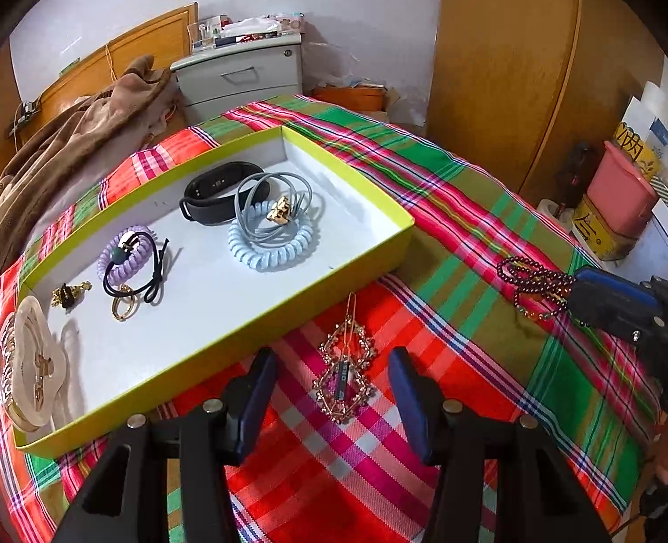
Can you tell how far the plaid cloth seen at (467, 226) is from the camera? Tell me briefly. 18 cm from the camera.
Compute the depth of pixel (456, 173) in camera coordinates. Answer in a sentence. Pixel (456, 173) sits about 22 cm away.
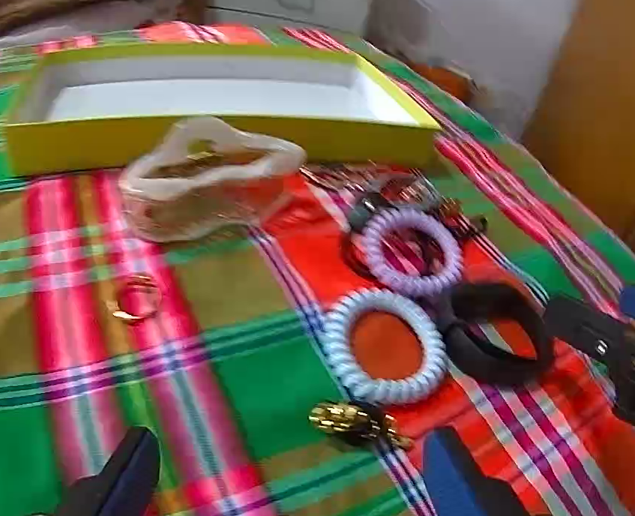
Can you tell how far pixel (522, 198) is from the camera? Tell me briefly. 34 cm from the camera.
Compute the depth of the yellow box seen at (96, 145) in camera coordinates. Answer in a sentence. The yellow box seen at (96, 145) sits about 23 cm away.
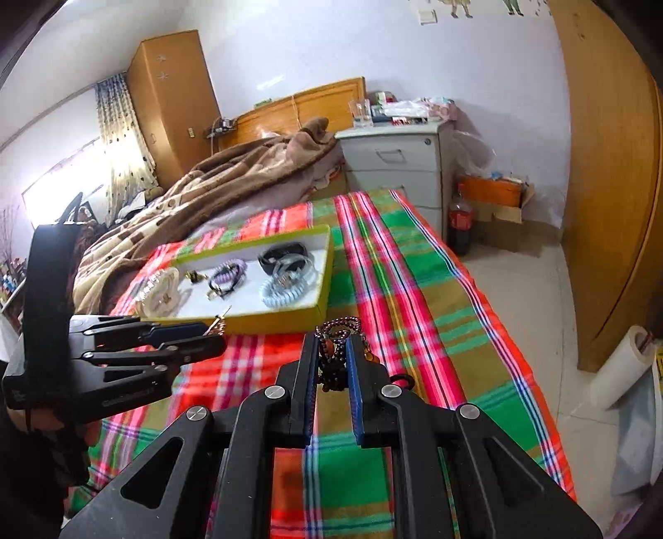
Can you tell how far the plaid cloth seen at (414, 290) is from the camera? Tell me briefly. 25 cm from the camera.
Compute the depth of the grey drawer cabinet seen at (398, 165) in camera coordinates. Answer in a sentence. The grey drawer cabinet seen at (398, 165) sits about 85 cm away.
